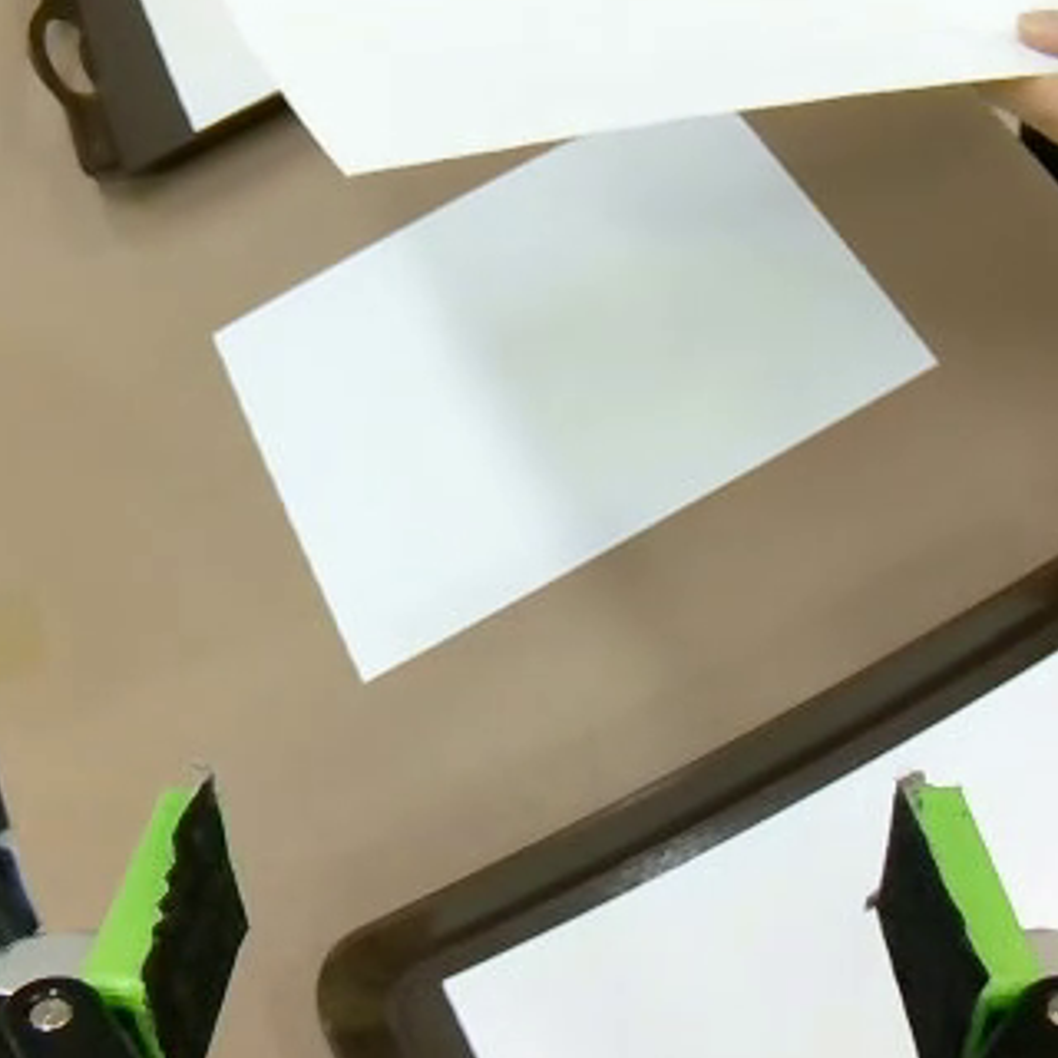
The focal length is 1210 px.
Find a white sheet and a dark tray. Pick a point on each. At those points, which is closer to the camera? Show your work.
White sheet: at (590, 342), depth ~ 49.9 cm
Dark tray: at (127, 117), depth ~ 60.8 cm
Compare the depths: 49.9 < 60.8
Answer: white sheet
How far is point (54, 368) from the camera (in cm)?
56.1
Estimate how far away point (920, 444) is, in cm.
44.7
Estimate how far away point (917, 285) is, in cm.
47.1
